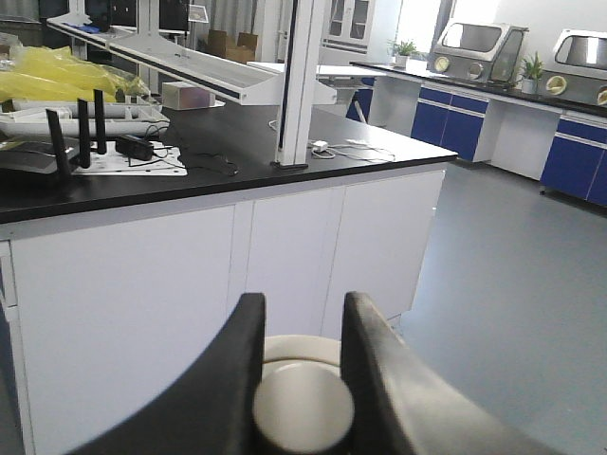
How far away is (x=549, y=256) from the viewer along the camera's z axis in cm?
296.3

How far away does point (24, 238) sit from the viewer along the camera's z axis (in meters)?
0.921

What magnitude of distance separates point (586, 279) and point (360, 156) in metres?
1.944

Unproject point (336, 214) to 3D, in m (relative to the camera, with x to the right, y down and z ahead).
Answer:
(0.104, 0.007, 1.479)

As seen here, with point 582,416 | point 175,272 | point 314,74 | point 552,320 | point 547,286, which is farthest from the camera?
point 547,286

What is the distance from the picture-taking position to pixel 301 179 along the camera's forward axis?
51.40 inches

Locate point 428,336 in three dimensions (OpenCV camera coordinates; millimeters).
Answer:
(533, 534, 2011)

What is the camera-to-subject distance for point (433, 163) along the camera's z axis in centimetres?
170.4

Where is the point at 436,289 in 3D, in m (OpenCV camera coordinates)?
(0.681, 0.396, 2.403)

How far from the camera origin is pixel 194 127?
1657mm

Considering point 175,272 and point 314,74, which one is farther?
point 314,74

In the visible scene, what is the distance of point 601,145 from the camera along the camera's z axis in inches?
147.27

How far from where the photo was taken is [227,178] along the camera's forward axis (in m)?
1.188

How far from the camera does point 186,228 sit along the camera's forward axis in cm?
115.2

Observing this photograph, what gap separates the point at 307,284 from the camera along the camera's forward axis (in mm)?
1526

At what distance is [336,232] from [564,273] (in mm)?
1906

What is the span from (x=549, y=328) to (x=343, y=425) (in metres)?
2.444

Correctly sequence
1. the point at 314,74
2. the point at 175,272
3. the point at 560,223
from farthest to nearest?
the point at 560,223, the point at 314,74, the point at 175,272

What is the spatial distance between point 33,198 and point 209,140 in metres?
0.649

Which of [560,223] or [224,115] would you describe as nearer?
[224,115]

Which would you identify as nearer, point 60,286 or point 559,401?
point 60,286

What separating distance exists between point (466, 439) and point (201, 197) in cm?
111.3

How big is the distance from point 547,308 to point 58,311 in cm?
220.9
